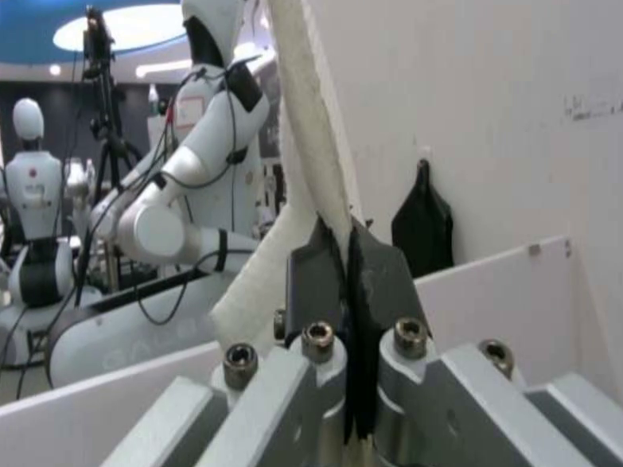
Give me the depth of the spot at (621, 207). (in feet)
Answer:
3.0 ft.
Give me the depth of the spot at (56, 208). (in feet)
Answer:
7.3 ft.
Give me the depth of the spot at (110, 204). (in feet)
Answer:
3.8 ft.
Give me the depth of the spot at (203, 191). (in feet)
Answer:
3.2 ft.
